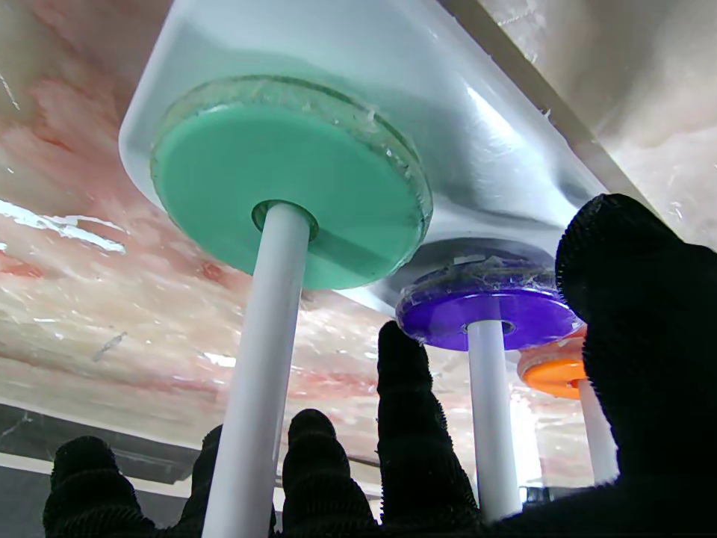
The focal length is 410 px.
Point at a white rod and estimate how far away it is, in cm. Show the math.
Pixel: (246, 460)
Edge pixels: (235, 369), (288, 378)
Size in pixels = √((288 - 235)² + (378 - 369)²) = 54 px
Physical size ≈ 1.1 cm
Depth = focal length · physical size / size in pixels = 410 · 1.1 / 54 = 8.4 cm
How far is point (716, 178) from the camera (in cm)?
9.8
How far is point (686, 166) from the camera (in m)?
0.096
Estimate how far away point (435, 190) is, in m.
0.099
